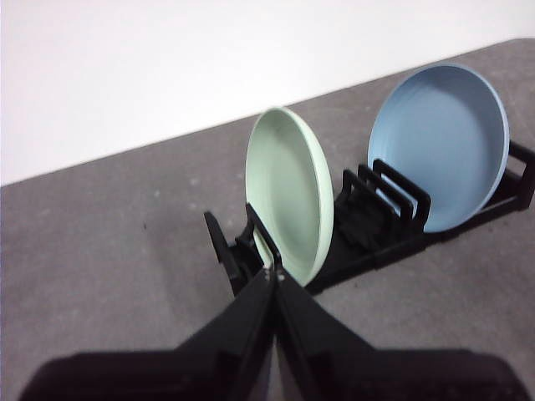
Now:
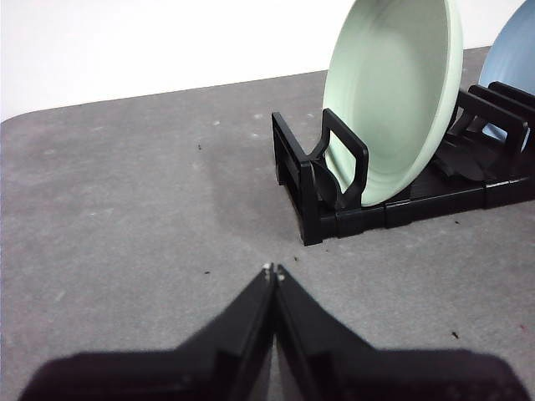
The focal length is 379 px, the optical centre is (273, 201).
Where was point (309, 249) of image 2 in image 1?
hidden
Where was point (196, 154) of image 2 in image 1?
[142, 234]
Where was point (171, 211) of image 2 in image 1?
[130, 306]
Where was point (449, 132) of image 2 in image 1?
[349, 198]
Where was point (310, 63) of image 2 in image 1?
[235, 111]
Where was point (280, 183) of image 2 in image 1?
[219, 261]
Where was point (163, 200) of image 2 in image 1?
[121, 294]
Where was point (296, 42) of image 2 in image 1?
[219, 96]
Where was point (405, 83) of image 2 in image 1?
[303, 190]
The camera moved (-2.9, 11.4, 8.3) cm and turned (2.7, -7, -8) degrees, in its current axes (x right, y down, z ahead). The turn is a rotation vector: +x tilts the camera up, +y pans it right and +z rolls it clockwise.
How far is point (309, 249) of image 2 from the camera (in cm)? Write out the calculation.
In image 1: hidden, so can't triangulate
Depth ≈ 31.7 cm
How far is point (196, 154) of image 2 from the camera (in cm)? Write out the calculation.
In image 1: (142, 234)
Lens distortion: small
Corrected for the turn = (142, 234) rotated by (-2.7, 7, 8) degrees = (187, 236)
Shift in y = 236 - 154 = 82 px
Pixels from centre = 236 - 201 = 35 px
Depth = (focal length · move down - pixels from centre · move ahead) / shift = (379 · 11.4 - 35 · 8.3) / 82 = (4320.6 - 290.5) / 82 = 4030.1 / 82 = 49.1 cm
